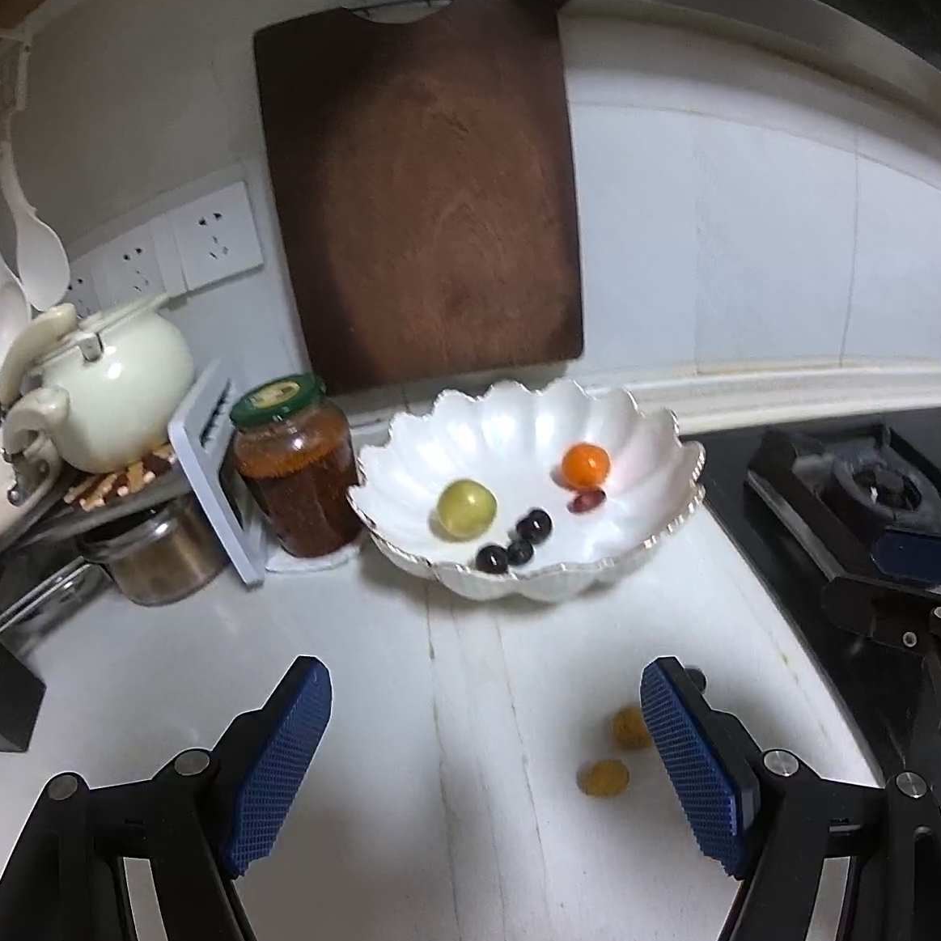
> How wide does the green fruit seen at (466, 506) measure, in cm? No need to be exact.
It measures about 5 cm.
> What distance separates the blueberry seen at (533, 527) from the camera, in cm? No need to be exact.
Depth: 38 cm.
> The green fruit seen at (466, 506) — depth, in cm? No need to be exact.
Its depth is about 38 cm.
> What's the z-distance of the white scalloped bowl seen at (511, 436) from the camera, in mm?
It's about 499 mm away.
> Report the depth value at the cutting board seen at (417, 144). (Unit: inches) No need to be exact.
The depth is 13 in.
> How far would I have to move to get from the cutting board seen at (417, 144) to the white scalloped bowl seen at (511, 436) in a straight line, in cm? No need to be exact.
I get 30 cm.
